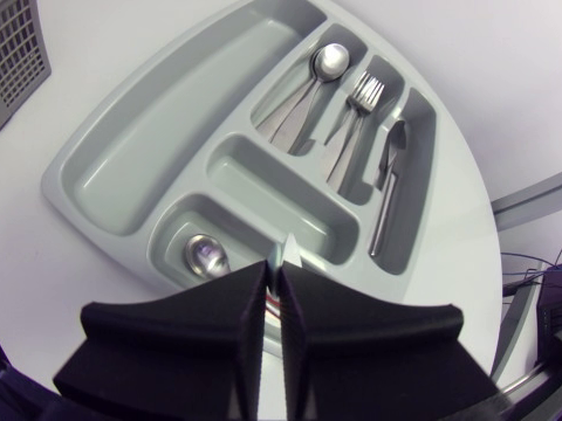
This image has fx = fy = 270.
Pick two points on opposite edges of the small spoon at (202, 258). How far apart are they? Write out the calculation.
True size ~ 2.8 cm
Edge pixels: (188, 266), (223, 248)
Apparent size = sqrt((223 - 188)**2 + (266 - 248)**2) = 39 px
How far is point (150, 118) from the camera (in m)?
0.203
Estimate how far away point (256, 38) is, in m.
0.290
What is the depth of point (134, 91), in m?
0.168
